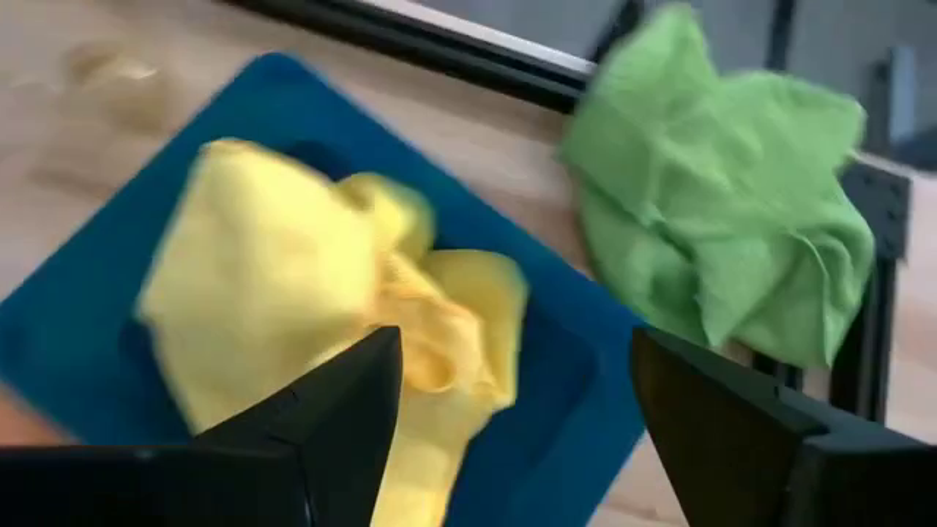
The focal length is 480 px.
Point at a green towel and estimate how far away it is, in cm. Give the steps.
Position in the image: (729, 240)
Opposite edges: (576, 114), (867, 274)
Apparent size = √((867 - 576)² + (274 - 114)²) = 332 px
True size ≈ 20.7 cm
Distance from the camera = focal length × true size / apparent size = 480 × 20.7 / 332 = 29.9 cm
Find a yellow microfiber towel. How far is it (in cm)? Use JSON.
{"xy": [297, 262], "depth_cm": 18.2}
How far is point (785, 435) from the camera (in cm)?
6.1
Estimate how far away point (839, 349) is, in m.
0.301
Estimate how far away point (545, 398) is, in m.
0.225
